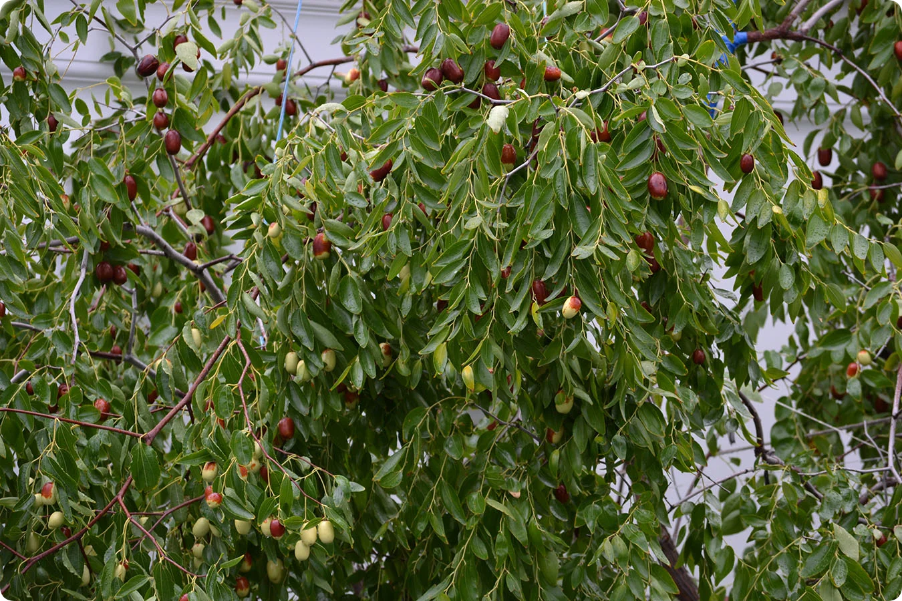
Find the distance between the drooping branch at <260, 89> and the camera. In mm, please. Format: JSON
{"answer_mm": 1765}

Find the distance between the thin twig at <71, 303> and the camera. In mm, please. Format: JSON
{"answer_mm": 1483}

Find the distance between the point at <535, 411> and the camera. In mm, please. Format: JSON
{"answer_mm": 1386}

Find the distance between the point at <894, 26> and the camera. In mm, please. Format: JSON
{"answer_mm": 1741}

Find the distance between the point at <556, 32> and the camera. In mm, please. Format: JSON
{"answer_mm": 1389}

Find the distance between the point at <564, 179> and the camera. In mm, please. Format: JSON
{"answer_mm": 1221}

